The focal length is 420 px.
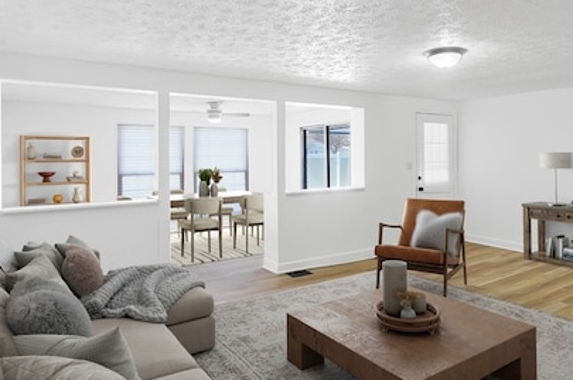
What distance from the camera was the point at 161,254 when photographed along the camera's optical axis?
4.53 meters

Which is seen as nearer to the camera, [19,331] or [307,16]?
[19,331]

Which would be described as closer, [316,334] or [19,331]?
[19,331]

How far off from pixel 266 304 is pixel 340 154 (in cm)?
479

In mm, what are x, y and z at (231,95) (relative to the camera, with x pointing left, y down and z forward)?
(616, -1089, 4754)

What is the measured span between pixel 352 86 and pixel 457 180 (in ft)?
9.29

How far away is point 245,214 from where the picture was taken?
6.78 m

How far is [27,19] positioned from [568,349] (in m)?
4.41

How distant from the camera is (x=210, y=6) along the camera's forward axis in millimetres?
2590

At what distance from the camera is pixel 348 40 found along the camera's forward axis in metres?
3.27

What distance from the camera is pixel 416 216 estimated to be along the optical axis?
4.71m

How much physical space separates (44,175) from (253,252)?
3.75m

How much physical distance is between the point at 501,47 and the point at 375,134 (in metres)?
2.61

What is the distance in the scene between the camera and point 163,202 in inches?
178

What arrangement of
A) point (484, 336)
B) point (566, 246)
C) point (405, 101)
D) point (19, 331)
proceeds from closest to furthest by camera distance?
1. point (19, 331)
2. point (484, 336)
3. point (566, 246)
4. point (405, 101)

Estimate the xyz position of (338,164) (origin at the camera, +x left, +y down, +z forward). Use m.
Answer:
(-1.08, -0.53, 8.39)

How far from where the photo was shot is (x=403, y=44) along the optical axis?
3375mm

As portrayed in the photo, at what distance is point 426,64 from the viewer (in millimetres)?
4048

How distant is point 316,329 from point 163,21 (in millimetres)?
2294

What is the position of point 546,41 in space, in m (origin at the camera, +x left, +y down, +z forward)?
(-2.17, -1.24, 3.29)

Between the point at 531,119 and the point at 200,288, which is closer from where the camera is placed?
the point at 200,288

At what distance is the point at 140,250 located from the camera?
444 centimetres

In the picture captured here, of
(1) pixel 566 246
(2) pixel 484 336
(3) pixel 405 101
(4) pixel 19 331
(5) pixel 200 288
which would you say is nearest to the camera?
(4) pixel 19 331
